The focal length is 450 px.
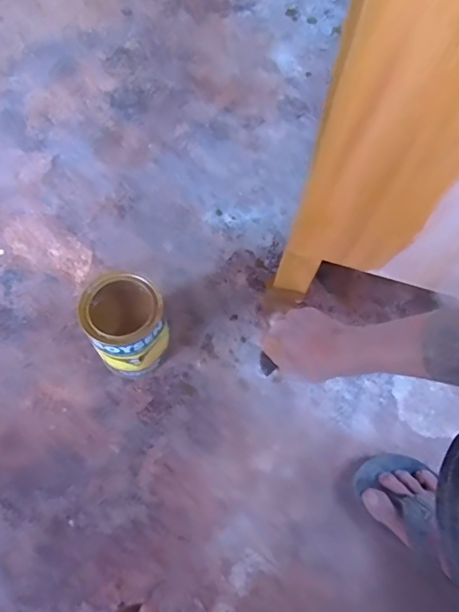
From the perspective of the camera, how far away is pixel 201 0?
1.123 meters

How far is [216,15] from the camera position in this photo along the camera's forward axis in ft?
3.612

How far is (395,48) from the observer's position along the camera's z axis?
35.3 cm

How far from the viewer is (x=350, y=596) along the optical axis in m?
0.563

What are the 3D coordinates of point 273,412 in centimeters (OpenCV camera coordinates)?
(6.5, 15.8, 65.8)

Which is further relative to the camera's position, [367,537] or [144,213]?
[144,213]

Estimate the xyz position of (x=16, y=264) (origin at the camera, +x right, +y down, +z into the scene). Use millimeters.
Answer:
(-360, -70, 754)

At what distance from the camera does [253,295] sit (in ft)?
2.444

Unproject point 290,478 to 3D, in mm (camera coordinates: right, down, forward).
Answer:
(85, 242, 625)

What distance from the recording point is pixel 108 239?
30.35 inches

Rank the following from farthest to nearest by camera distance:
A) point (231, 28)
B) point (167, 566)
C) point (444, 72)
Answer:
point (231, 28)
point (167, 566)
point (444, 72)

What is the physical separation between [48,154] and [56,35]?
379 mm

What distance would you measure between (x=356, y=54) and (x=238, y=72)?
28.41 inches

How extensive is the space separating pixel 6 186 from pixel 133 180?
234 millimetres

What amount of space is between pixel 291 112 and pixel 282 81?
0.338ft

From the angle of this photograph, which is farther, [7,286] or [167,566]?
[7,286]

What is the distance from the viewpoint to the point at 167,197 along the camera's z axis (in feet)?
2.702

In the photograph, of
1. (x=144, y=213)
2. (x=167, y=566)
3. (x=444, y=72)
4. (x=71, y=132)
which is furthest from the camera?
(x=71, y=132)

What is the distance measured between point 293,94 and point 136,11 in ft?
1.504

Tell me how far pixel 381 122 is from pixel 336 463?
0.450m

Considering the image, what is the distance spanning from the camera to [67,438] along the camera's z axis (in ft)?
2.059

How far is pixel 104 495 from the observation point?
0.596m

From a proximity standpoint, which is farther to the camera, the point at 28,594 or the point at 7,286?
the point at 7,286
